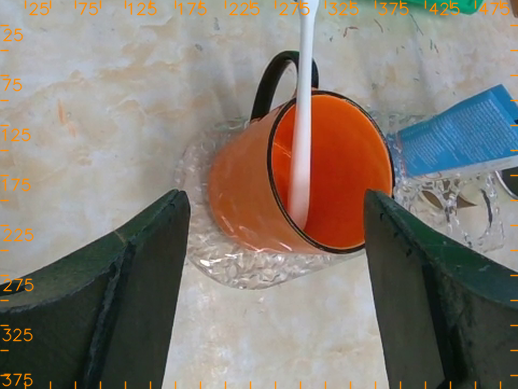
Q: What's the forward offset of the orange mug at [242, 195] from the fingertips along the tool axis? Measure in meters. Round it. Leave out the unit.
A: 0.06
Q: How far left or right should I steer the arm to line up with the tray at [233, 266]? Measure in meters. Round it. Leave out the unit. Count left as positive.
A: 0.03
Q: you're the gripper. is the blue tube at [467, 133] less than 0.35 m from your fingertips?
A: Yes.
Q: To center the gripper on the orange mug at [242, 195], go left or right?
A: left
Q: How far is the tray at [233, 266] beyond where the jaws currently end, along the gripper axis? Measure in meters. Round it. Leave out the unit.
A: 0.05
